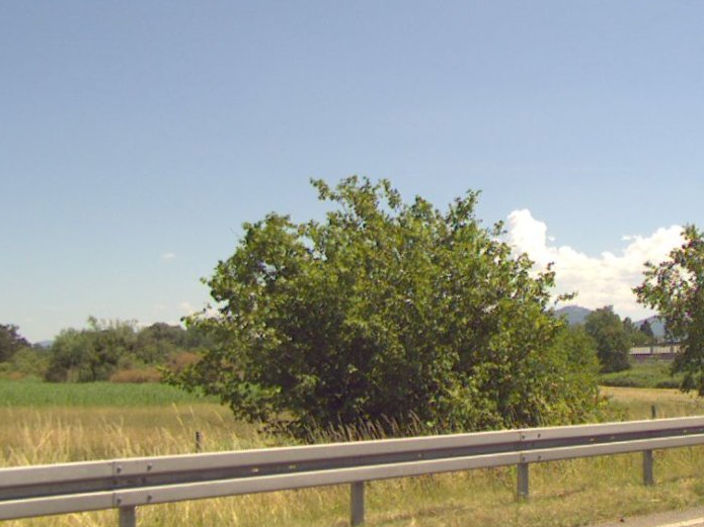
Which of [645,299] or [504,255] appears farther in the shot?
[645,299]

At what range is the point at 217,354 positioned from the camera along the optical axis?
13321 mm

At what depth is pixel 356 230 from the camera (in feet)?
49.7

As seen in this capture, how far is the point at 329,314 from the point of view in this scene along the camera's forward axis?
14264 mm

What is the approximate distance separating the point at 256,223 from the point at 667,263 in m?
33.9

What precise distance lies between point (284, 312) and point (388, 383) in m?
1.79

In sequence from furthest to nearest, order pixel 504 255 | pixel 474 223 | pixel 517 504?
pixel 504 255 → pixel 474 223 → pixel 517 504

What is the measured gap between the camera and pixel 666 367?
43195mm

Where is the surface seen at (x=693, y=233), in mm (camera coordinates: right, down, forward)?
(15072, -1243, 44172)

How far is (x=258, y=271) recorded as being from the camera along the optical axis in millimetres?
13607

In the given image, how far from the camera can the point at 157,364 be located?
1389 centimetres

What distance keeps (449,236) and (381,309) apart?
234cm

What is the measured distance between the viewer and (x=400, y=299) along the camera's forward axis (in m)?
14.0

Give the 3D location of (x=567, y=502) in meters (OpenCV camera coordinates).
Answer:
(1.96, 2.08, 8.92)

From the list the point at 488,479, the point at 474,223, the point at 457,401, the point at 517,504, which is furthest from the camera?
the point at 474,223

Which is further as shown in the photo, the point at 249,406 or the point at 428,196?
the point at 428,196

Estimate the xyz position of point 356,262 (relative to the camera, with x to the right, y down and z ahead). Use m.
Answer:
(0.07, -0.01, 13.87)

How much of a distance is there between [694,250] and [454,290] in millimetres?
30299

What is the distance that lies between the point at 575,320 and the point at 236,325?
225 inches

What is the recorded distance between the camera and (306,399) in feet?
46.3

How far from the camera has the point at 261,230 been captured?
551 inches

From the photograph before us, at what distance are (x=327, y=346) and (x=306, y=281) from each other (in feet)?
8.18
